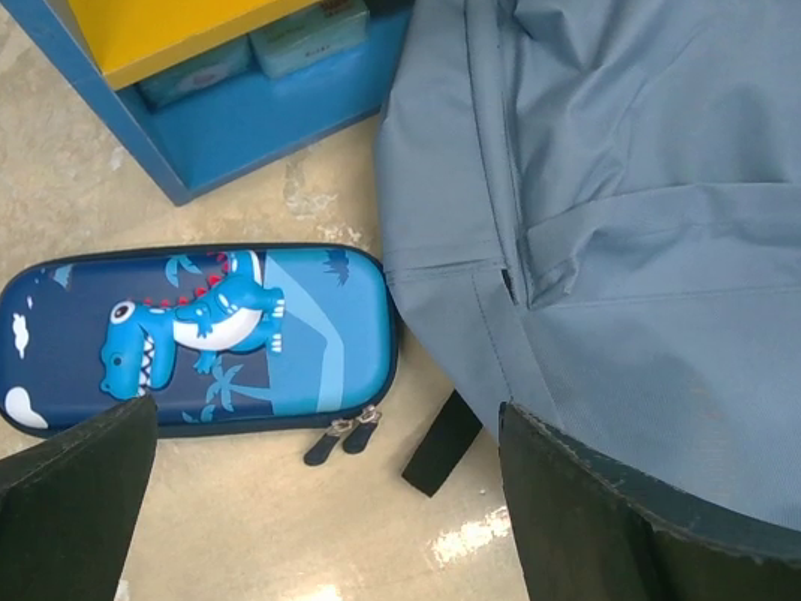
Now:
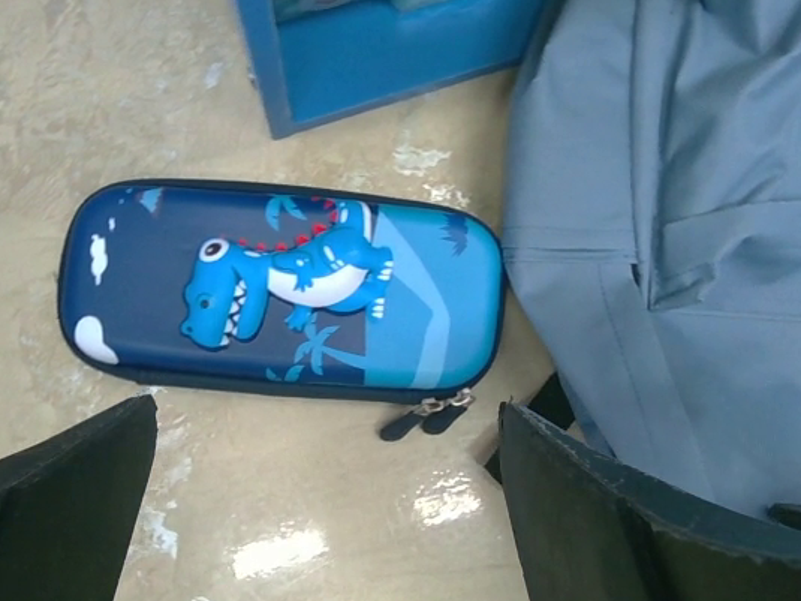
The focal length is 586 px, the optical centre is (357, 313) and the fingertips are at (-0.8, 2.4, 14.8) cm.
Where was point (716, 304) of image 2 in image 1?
[586, 295]
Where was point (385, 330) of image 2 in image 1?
[285, 362]
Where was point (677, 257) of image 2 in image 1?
[542, 257]
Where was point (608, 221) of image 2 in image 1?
[475, 234]
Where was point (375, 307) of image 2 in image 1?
[273, 343]
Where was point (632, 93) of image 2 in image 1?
[477, 120]
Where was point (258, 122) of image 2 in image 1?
[160, 193]
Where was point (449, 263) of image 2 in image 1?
[336, 292]
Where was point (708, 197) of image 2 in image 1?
[559, 200]
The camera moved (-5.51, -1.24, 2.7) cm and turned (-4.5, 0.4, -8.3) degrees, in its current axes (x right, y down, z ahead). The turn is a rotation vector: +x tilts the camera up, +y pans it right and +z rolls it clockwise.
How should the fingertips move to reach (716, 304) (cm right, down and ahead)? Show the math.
In image 1: (586, 295)
Lens distortion: small
With the camera's turn undone = (586, 295) rotated by (4.5, -0.4, 8.3) degrees = (586, 282)
Shift in x = 586 - 716 = -130 px
Pixels from centre = 586 - 357 = 229 px
Depth = (focal length * move right - pixels from centre * move ahead) / shift = (586 * (-5.51) - 229 * 2.7) / (-130) = (-3228.86 - 618.3) / (-130) = -3847.16 / (-130) = 29.6 cm
Right of the camera ~ 18.4 cm
Down from the camera ~ -0.4 cm
From the fingertips = (right, down, depth) - fingertips = (18.4, -0.4, 29.6) - (-0.8, 2.4, 14.8) = (19.2, -2.8, 14.8) cm
Between the fingers? no
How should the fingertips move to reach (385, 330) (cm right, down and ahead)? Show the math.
In image 1: (285, 362)
Lens distortion: small
With the camera's turn undone = (285, 362) rotated by (4.5, -0.4, 8.3) degrees = (278, 305)
Shift in x = 278 - 385 = -107 px
Pixels from centre = 278 - 357 = -79 px
Depth = (focal length * move right - pixels from centre * move ahead) / shift = (586 * (-5.51) - (-79) * 2.7) / (-107) = (-3228.86 - (-213.3)) / (-107) = -3015.56 / (-107) = 28.2 cm
Right of the camera = (x - centre x) * depth / focal length = (385 - 357) * 28.2 / 586 = 1.3 cm
Down from the camera = (y - centre y) * depth / focal length = (330 - 313) * 28.2 / 586 = 0.8 cm
From the fingertips = (right, down, depth) - fingertips = (1.3, 0.8, 28.2) - (-0.8, 2.4, 14.8) = (2.1, -1.6, 13.4) cm
Between the fingers? no
